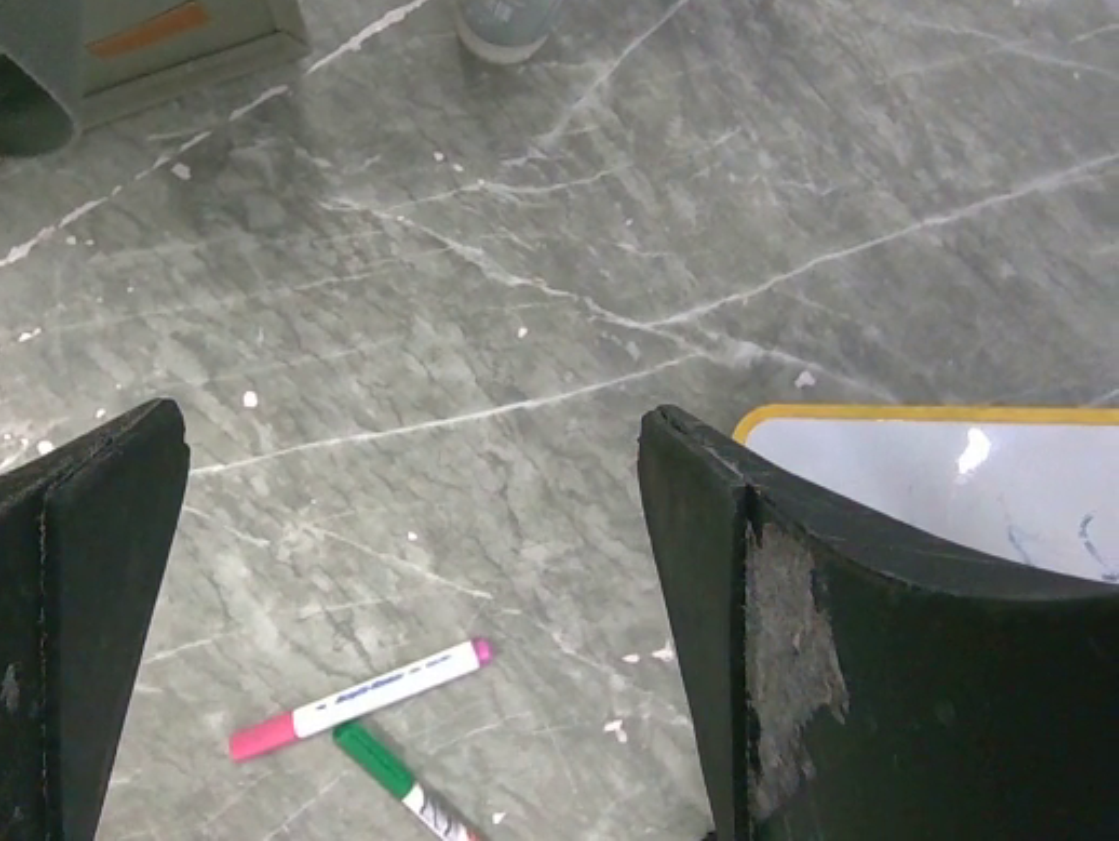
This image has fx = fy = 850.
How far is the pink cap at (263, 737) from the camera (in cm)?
38.6
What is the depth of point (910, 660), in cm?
6.9
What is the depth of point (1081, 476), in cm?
31.7
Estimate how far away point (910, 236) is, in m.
0.424
